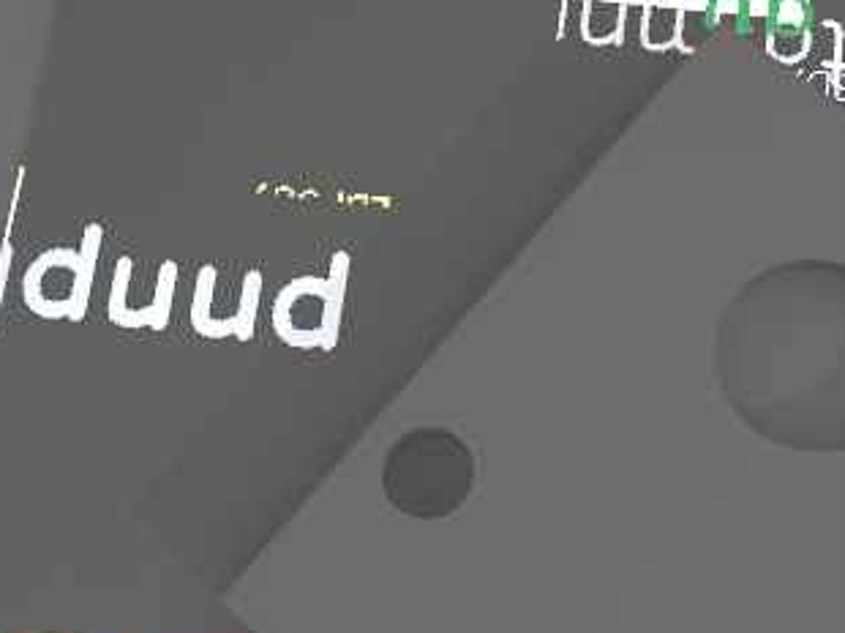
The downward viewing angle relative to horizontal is 73 deg.
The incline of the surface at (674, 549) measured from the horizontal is 0 deg.
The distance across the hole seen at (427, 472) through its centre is 2.1 cm.
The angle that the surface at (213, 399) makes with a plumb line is 90 deg.
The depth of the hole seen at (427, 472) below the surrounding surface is 1.3 cm.
